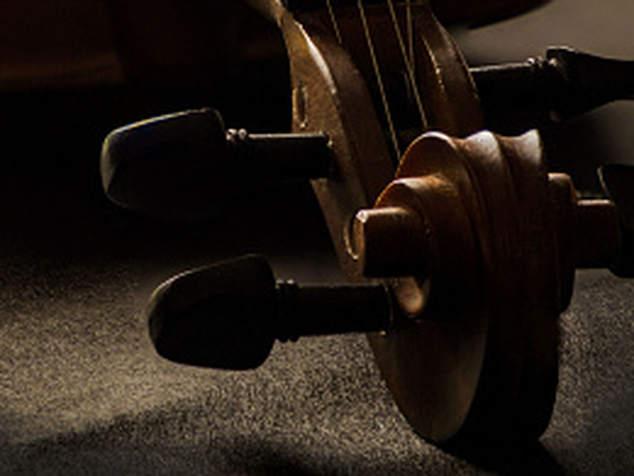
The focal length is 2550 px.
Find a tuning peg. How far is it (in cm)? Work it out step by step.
Pixel: (254, 313)
Opposite edges: (149, 320), (388, 303)
Span in pixels = sqrt((388 - 149)^2 + (320 - 303)^2) = 240 px
Physical span: about 4.5 cm
Depth = focal length * physical span / span in pixels = 2550 * 4.5 / 240 = 47.8 cm
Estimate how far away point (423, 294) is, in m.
0.47
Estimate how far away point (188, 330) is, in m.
0.48
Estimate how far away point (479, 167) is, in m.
0.47
